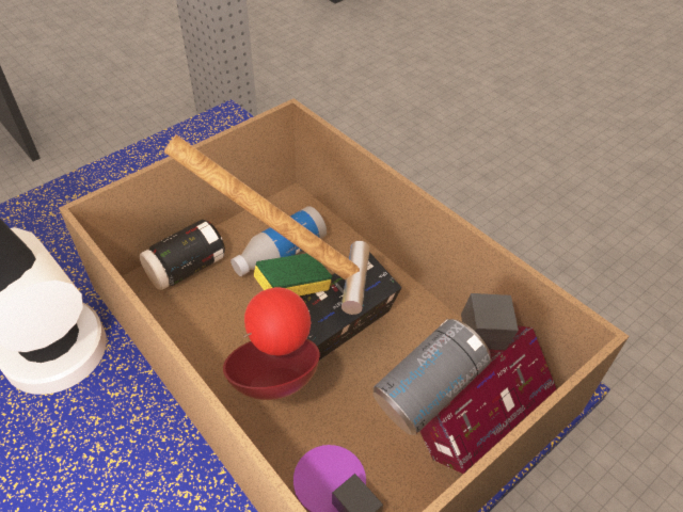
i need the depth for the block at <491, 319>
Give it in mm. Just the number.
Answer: 713
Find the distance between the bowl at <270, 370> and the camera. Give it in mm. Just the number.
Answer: 762
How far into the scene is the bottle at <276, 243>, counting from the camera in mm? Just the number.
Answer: 940
